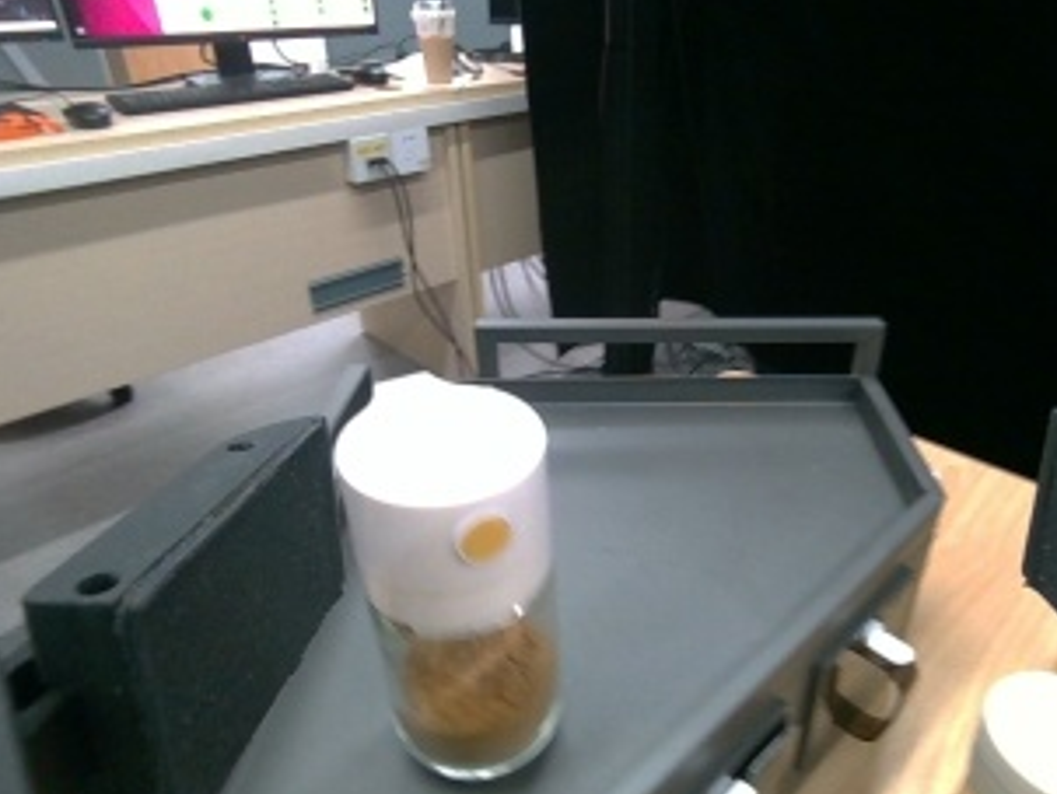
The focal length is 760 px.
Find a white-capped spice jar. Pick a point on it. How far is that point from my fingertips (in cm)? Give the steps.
Where the fingertips would meet: at (667, 450), depth ≈ 11.4 cm
White-capped spice jar: at (449, 585), depth ≈ 19.7 cm
Forward = object depth − fingertip depth = 19.7 − 11.4 = 8.3 cm
Right of the fingertips ≈ -4.9 cm
Down from the fingertips ≈ 4.1 cm
Total distance = √(forward² + right² + down²) = √(8.3² + (-4.9)² + 4.1²) = 10.5 cm
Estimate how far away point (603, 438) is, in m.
0.425
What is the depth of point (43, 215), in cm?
117.0
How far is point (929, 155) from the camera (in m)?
1.024
